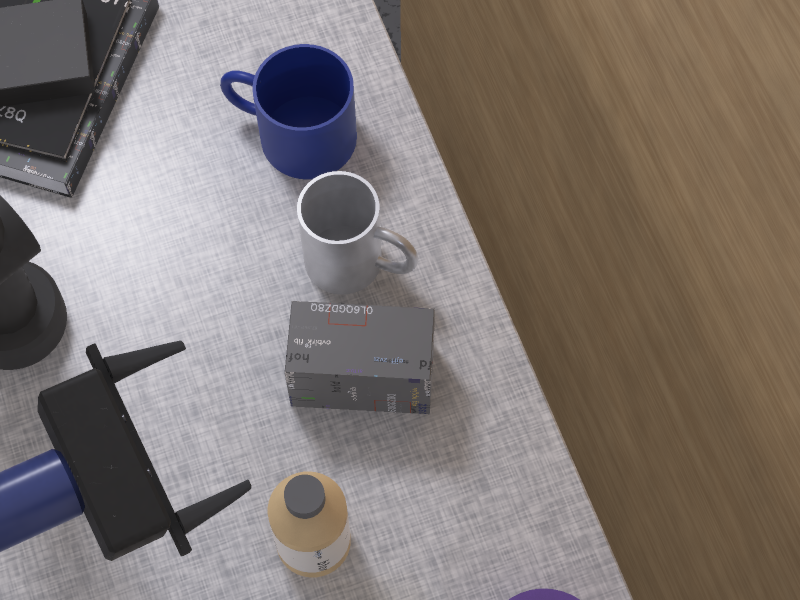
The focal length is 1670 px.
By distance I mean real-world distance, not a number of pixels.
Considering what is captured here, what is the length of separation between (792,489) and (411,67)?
106.7 centimetres

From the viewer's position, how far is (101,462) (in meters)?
0.93

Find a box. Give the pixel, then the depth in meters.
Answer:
(360,357), 1.321 meters

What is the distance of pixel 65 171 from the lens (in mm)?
1448

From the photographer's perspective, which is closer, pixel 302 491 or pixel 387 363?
pixel 302 491

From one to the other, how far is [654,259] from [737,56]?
1.158 feet

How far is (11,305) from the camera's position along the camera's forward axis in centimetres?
133.8

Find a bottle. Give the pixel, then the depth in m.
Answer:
(310, 524), 1.237 m

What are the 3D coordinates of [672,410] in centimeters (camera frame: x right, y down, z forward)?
(25.1, 10.2, 153.9)

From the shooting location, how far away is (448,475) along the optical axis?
1.36 metres

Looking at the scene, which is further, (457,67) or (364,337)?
(457,67)

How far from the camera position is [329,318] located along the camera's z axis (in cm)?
133.5

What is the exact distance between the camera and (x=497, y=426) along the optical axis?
4.513 ft

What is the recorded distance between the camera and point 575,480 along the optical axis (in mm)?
1356

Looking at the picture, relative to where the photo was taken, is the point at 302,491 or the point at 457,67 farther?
the point at 457,67

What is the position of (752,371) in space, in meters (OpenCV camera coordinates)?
(0.271, 0.055, 1.287)

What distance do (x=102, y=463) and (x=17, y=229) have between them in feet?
1.27

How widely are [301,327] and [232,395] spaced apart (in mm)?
101

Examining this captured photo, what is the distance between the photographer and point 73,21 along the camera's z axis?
1.47 metres
